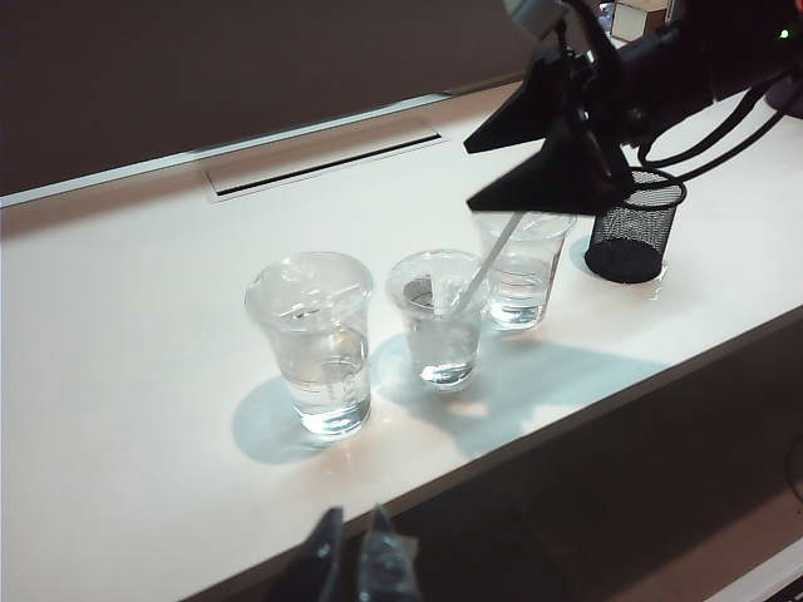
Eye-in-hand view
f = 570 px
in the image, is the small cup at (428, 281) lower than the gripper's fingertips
no

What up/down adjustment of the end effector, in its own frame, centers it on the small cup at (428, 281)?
14.3 centimetres down

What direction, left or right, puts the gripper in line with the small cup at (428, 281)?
right

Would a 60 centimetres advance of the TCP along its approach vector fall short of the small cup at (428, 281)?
no

